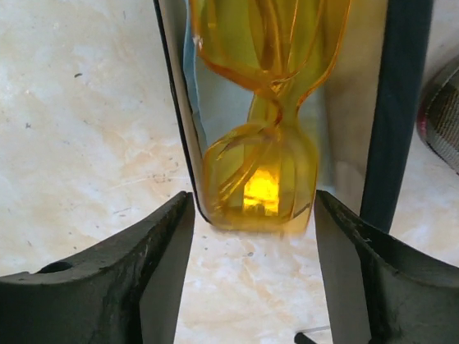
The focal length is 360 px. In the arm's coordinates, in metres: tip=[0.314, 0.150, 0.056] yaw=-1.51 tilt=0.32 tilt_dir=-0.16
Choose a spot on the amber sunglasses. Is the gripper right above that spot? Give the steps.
Amber sunglasses: pixel (260, 172)
Where the gripper would land: (254, 198)
Error right in the picture ≈ 0.002 m
Error up in the picture ≈ 0.017 m
Picture right, in the arm's axes = (cos(yaw), sin(yaw)) = (cos(-1.51), sin(-1.51)) = (0.061, -0.998)
Picture up, in the arm's axes = (-sin(yaw), cos(yaw)) = (0.998, 0.061)
Move = error right · picture right + error up · picture up = 0.002 · (0.061, -0.998) + 0.017 · (0.998, 0.061) = (0.017, -0.001) m
Target = tip + move = (0.314, 0.150) + (0.017, -0.001) = (0.331, 0.149) m
Distance to move = √(0.017² + (-0.001)²) = 0.017 m
Lined up (within 0.02 m)? 0.017 < 0.02, so yes
